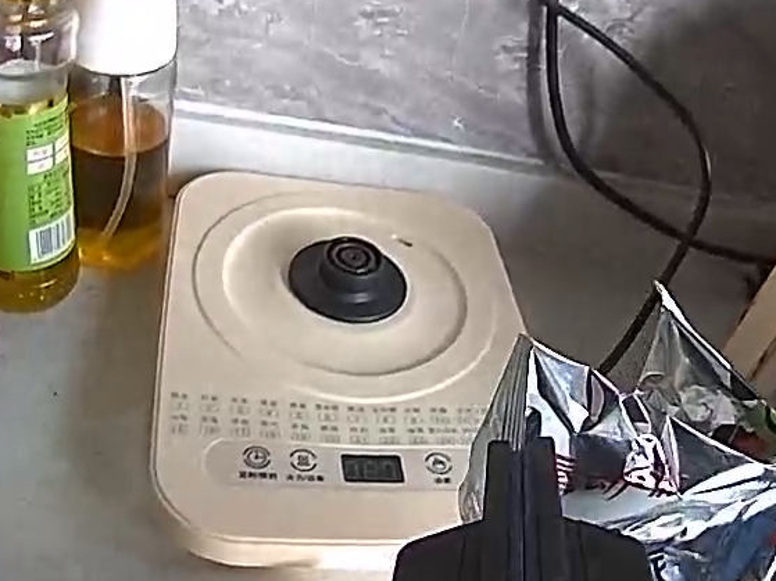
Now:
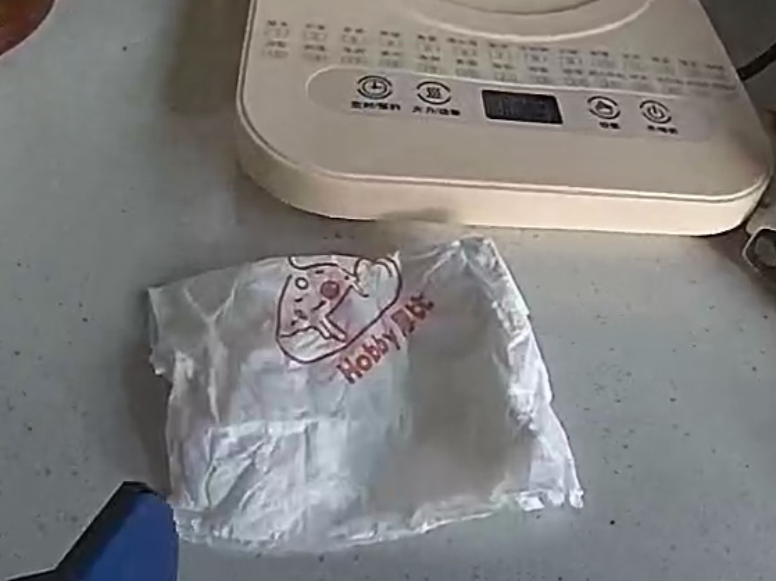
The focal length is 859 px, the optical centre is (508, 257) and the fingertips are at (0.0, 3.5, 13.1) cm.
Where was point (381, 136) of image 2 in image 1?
[262, 504]
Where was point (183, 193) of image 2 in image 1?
[113, 531]
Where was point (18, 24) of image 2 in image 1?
out of view
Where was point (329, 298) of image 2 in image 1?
out of view
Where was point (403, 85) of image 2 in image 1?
[279, 454]
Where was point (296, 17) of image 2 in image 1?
[193, 388]
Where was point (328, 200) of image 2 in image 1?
[224, 553]
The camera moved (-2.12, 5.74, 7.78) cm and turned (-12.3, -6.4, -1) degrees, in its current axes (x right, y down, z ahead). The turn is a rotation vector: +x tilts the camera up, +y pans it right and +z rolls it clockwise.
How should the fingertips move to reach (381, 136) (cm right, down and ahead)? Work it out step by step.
In image 1: (262, 504)
Lens distortion: too large to triangulate
Depth by eye ≈ 24.1 cm
Right of the camera = (x - centre x) × depth / focal length = (381 - 508) × 24.1 / 859 = -3.6 cm
Down from the camera = (y - centre y) × depth / focal length = (136 - 257) × 24.1 / 859 = -3.4 cm
Offset = (right, down, depth) - fingertips = (-3.6, -3.4, 24.1) - (0.0, 3.5, 13.1) = (-3.6, -6.9, 11.0) cm
Between the fingers? no
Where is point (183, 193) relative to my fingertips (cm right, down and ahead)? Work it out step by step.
In image 1: (113, 531)
Lens distortion: too large to triangulate
Depth by eye ≈ 24.8 cm
Right of the camera ≈ -9.9 cm
Down from the camera ≈ -1.9 cm
Offset = (right, down, depth) - fingertips = (-9.9, -1.9, 24.8) - (0.0, 3.5, 13.1) = (-9.9, -5.4, 11.7) cm
Between the fingers? no
